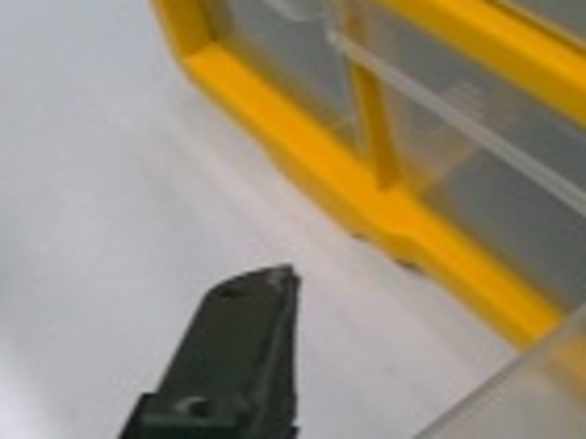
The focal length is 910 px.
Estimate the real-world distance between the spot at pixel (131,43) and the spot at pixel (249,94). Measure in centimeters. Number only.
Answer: 11.1
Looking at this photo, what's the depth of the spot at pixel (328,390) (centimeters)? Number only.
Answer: 28.2
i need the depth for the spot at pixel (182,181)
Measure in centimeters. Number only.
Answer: 36.5
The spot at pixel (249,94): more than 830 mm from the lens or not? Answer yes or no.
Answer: No
